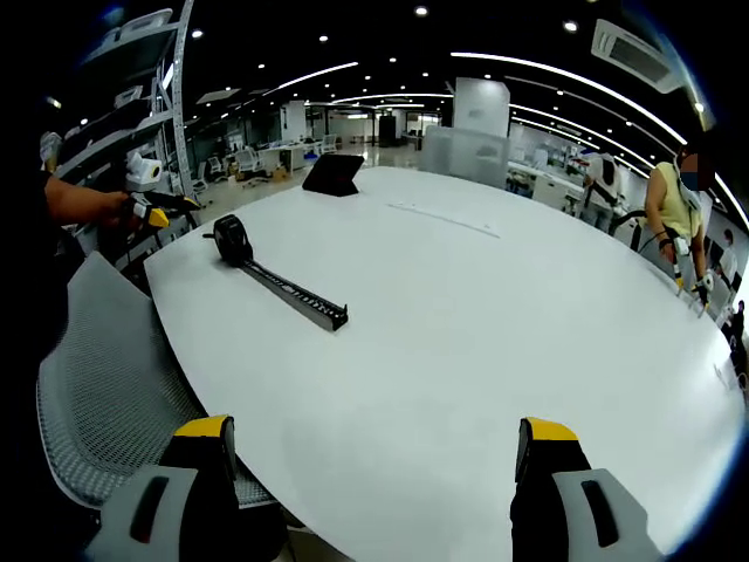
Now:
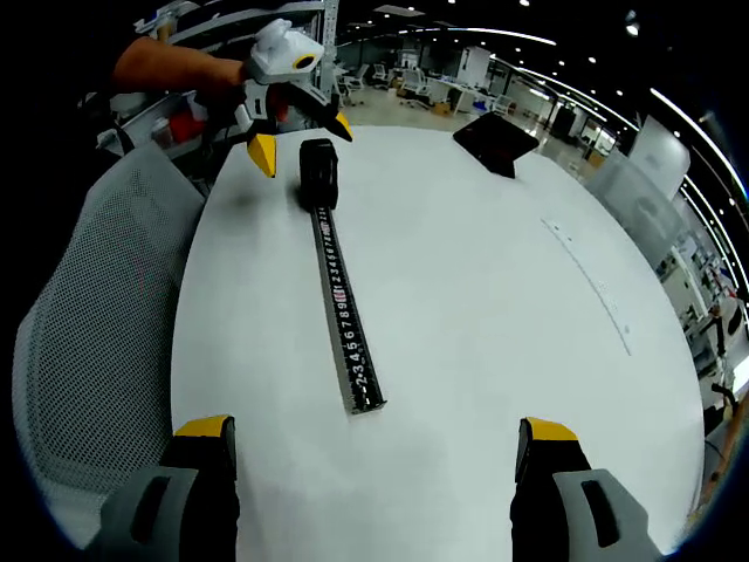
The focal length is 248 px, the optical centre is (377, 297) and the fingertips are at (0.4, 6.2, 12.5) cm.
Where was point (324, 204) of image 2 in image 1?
[246, 258]
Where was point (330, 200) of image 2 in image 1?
[248, 255]
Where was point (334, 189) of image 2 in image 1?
[248, 246]
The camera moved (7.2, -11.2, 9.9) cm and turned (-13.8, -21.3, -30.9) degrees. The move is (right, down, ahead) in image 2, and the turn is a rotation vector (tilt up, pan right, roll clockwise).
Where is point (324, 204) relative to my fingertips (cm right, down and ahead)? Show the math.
In image 1: (246, 258)
Lens distortion: too large to triangulate
Depth ≈ 29.3 cm
Right of the camera ≈ -6.7 cm
Down from the camera ≈ -11.8 cm
From the fingertips = (right, down, depth) − fingertips = (-6.7, -11.8, 29.3) − (0.4, 6.2, 12.5) = (-7.1, -18.0, 16.8) cm
Between the fingers? no
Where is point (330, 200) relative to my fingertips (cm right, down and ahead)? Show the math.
In image 1: (248, 255)
Lens distortion: too large to triangulate
Depth ≈ 29.2 cm
Right of the camera ≈ -5.9 cm
Down from the camera ≈ -12.2 cm
From the fingertips = (right, down, depth) − fingertips = (-5.9, -12.2, 29.2) − (0.4, 6.2, 12.5) = (-6.3, -18.4, 16.7) cm
Between the fingers? no
